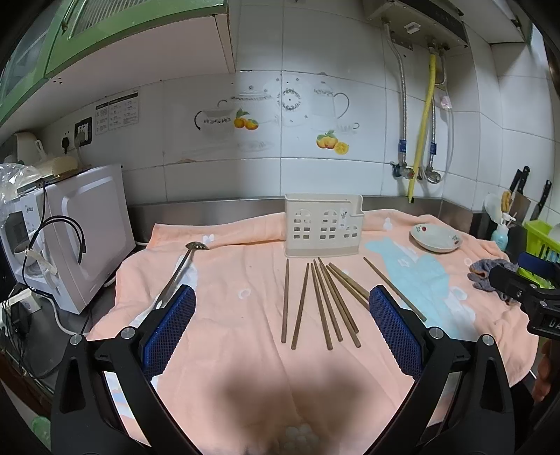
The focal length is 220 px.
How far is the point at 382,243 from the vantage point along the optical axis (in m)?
0.582

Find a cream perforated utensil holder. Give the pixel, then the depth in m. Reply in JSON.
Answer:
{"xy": [322, 224], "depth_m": 0.485}

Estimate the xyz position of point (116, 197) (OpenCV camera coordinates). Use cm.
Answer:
(-40.2, -6.9, 40.6)

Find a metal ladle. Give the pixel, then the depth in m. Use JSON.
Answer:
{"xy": [175, 274], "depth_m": 0.397}

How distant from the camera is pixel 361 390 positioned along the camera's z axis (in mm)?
197

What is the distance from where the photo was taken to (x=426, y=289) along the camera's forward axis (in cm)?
37.0

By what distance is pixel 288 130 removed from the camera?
54.0cm

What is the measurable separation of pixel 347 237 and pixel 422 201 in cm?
39.4

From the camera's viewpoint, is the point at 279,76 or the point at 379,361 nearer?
the point at 379,361

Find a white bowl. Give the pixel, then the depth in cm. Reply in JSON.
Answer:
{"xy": [436, 238], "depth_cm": 57.6}

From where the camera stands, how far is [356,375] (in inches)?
8.64

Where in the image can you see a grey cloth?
(484, 275)

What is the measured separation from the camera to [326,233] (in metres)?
0.495

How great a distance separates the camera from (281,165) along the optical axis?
0.572 metres

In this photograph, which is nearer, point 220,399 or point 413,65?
point 220,399

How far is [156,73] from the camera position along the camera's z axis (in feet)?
1.190

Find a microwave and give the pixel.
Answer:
(88,231)

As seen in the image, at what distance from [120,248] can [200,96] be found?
441 millimetres

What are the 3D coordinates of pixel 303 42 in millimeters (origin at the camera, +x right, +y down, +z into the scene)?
(60, -519, 441)

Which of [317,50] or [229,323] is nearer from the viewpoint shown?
[229,323]

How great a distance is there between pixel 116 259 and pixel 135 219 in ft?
0.535

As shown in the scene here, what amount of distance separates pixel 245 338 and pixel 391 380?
21.5 cm

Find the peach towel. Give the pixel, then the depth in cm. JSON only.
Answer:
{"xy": [228, 280], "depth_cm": 41.6}
